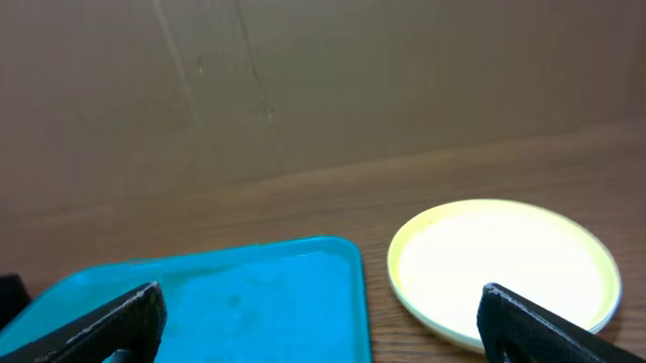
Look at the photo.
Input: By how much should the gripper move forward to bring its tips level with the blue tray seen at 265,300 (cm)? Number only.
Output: 19
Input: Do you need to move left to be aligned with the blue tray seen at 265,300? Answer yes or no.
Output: yes
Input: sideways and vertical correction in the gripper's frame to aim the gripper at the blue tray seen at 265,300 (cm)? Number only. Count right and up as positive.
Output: [-6, -19]
